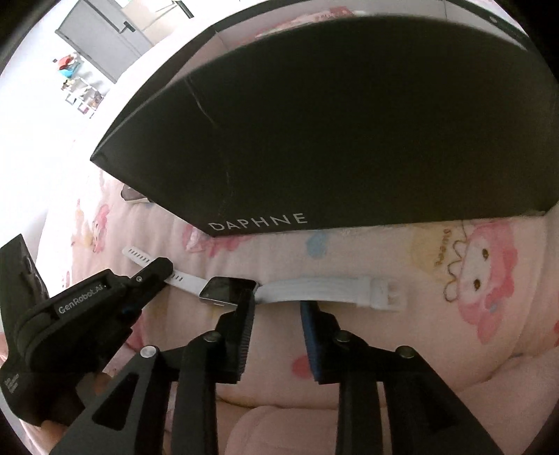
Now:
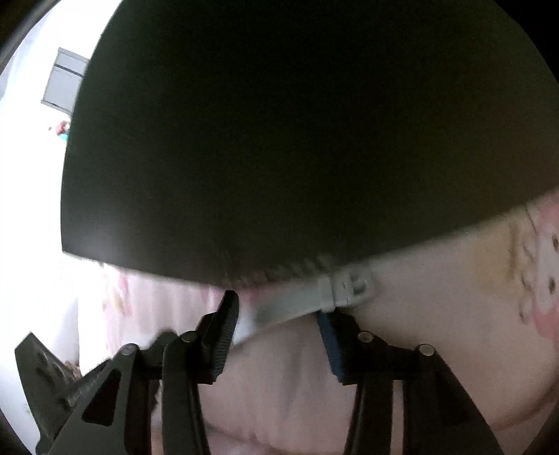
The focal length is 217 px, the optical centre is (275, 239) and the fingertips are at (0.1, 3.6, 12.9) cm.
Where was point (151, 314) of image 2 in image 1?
[126, 251]
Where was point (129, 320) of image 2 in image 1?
[99, 256]
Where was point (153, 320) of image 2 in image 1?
[126, 257]
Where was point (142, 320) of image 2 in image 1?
[114, 257]
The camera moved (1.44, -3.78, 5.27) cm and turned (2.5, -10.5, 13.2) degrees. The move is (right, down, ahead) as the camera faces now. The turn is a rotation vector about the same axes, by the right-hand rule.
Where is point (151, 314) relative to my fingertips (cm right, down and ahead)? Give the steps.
Match in image 1: (126, 251)
Lens distortion: too large to triangulate
Depth ≈ 19.7 cm
Right of the camera ≈ -13.5 cm
Down from the camera ≈ 8.1 cm
Offset = (right, down, depth) − fingertips = (-13.5, 8.1, 19.7) − (0.1, 3.6, 12.9) = (-13.6, 4.5, 6.8) cm
Is that point where the fingertips would close? no
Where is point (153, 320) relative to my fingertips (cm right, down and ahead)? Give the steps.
Match in image 1: (126, 257)
Lens distortion: too large to triangulate
Depth ≈ 19.4 cm
Right of the camera ≈ -13.2 cm
Down from the camera ≈ 8.7 cm
Offset = (right, down, depth) − fingertips = (-13.2, 8.7, 19.4) − (0.1, 3.6, 12.9) = (-13.3, 5.1, 6.5) cm
Is that point where the fingertips would close? no
